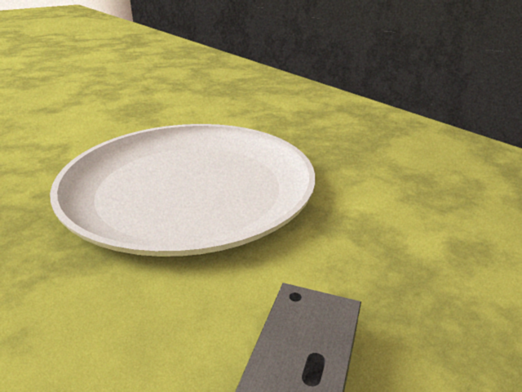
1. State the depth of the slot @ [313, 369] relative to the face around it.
1.2 cm
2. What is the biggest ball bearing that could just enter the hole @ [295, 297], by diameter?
0.6 cm
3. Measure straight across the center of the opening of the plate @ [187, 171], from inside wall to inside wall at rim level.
18.9 cm
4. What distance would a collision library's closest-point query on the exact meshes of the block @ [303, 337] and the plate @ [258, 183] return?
4.9 cm
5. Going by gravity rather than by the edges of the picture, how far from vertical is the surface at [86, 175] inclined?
68°
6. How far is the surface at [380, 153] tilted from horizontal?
0°
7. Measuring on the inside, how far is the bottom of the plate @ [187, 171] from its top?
1.4 cm
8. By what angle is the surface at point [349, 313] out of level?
0°
